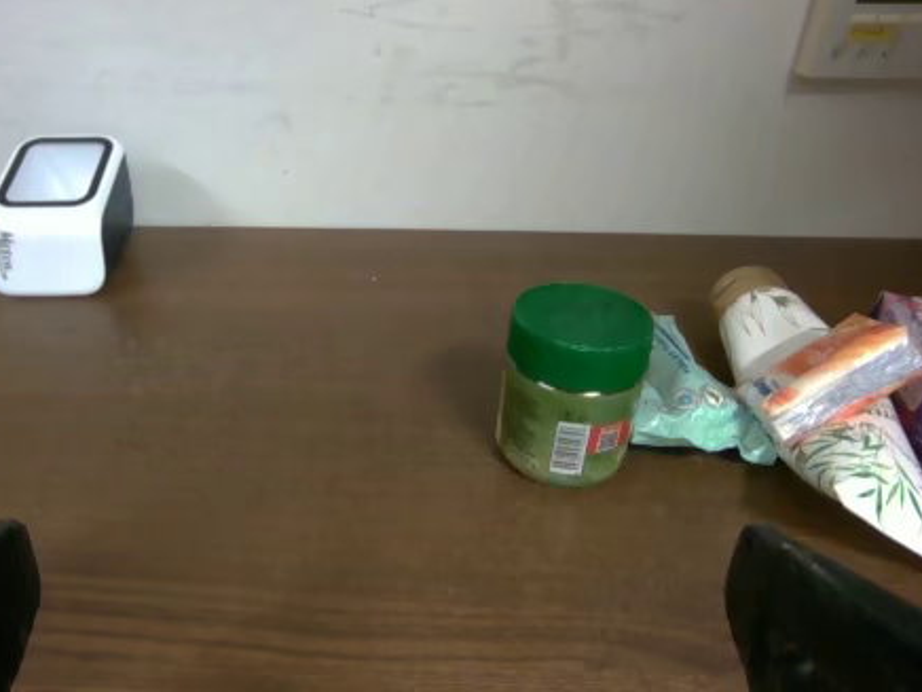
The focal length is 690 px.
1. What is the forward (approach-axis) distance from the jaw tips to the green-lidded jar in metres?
0.209 m
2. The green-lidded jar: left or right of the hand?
right
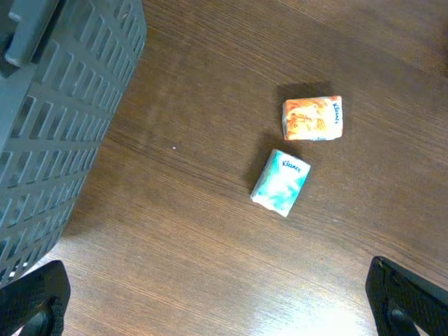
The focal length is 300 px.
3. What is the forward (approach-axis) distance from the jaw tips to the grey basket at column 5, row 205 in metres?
0.109 m
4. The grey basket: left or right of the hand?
left
